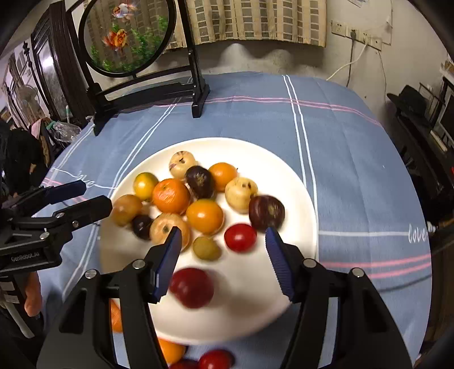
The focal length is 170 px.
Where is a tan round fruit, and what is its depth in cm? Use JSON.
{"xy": [240, 190], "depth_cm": 18.3}
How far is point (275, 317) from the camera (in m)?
0.109
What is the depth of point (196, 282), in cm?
12.9
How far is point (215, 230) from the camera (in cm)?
17.7
